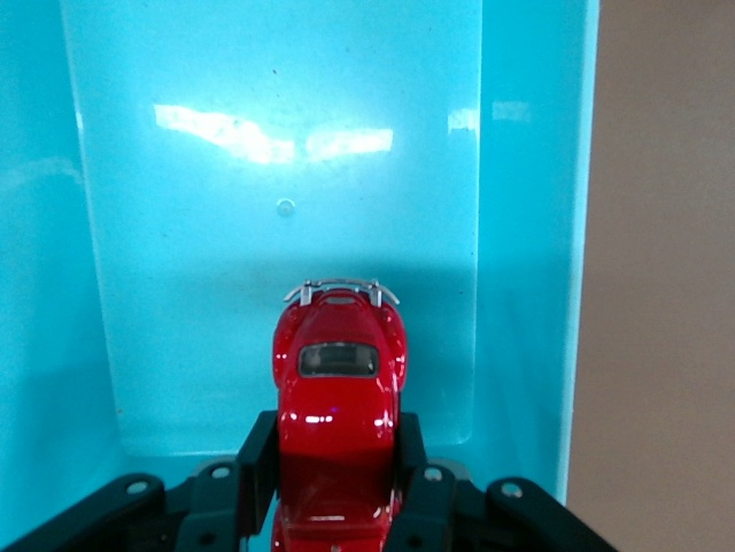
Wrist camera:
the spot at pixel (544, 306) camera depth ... 186 mm
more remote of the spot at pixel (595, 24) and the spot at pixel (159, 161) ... The spot at pixel (159, 161)
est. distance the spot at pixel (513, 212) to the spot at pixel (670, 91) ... 131 mm
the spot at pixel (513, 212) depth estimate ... 212 mm
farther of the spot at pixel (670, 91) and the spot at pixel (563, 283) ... The spot at pixel (670, 91)
